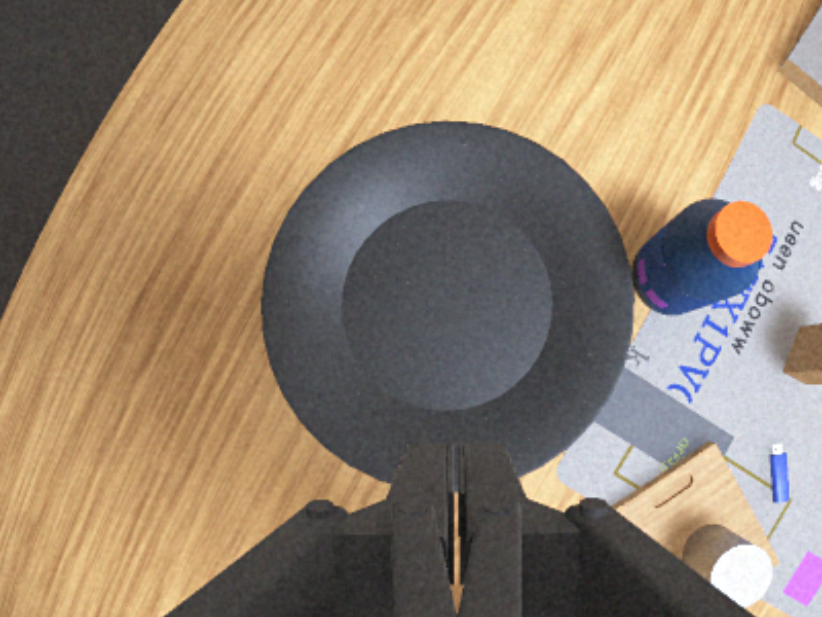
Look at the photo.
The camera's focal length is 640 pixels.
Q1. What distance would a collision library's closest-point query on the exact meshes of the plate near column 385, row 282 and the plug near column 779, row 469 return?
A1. 12.2cm

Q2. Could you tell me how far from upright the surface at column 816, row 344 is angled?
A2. 0°

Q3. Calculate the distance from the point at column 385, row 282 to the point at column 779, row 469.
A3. 29.3cm

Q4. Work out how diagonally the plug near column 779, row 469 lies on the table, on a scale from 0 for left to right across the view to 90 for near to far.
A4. 83°

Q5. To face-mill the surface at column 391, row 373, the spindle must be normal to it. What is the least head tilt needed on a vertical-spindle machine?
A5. 0°

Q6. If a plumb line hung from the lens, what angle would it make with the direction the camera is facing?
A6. 9°

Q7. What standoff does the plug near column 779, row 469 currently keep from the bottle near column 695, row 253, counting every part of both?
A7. 10.8cm

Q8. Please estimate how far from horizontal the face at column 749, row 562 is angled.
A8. 0°

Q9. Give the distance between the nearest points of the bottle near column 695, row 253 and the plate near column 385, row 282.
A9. 0.4cm

